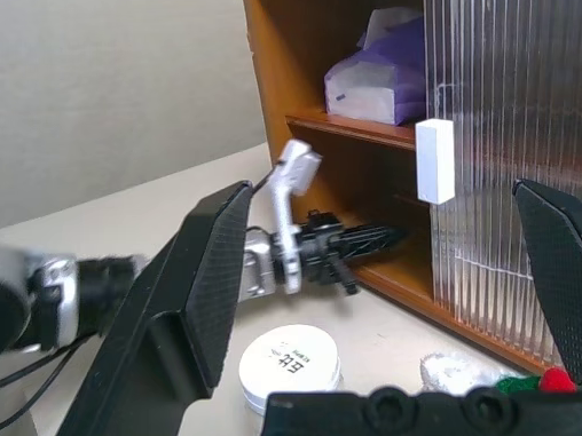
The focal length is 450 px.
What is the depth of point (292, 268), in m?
0.374
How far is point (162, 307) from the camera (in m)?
0.069
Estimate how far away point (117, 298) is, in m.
0.319
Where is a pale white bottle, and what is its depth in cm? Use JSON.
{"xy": [292, 358], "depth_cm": 24.9}
